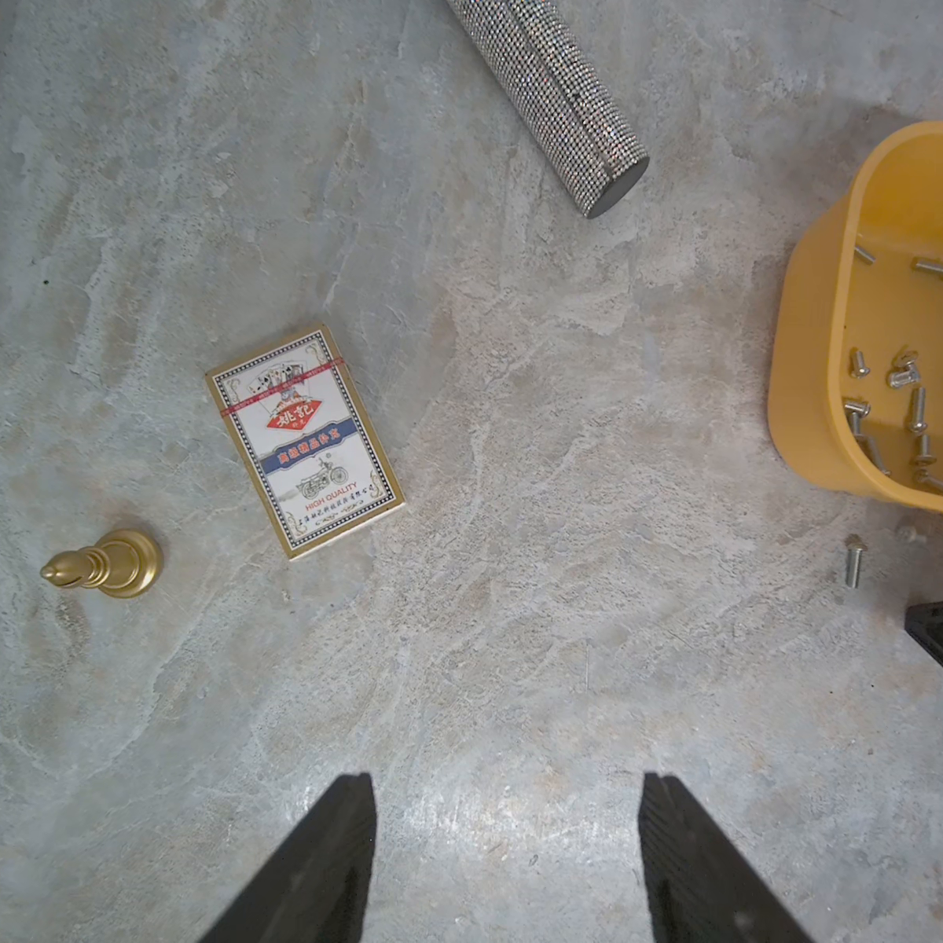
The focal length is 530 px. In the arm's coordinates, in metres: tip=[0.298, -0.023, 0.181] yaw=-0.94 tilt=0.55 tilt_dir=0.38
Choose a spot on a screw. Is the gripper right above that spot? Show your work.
Screw: pixel (922, 263)
Spot straight below the gripper: (465, 620)
Gap right in the picture ≈ 0.252 m
Gap up in the picture ≈ 0.180 m
Picture right, in the arm's axes = (cos(yaw), sin(yaw)) = (cos(-0.94), sin(-0.94)) = (0.590, -0.808)
Picture up, in the arm's axes = (-sin(yaw), cos(yaw)) = (0.808, 0.590)
Move = gap right × picture right + gap up × picture up = 0.252 × (0.590, -0.808) + 0.180 × (0.808, 0.590) = (0.294, -0.097) m
Goal = tip + move = (0.298, -0.023) + (0.294, -0.097) = (0.592, -0.120) m
Length of the move = √(0.294² + (-0.097)²) = 0.310 m
Lined up (within 0.02 m)? 0.310 ≥ 0.02, so no
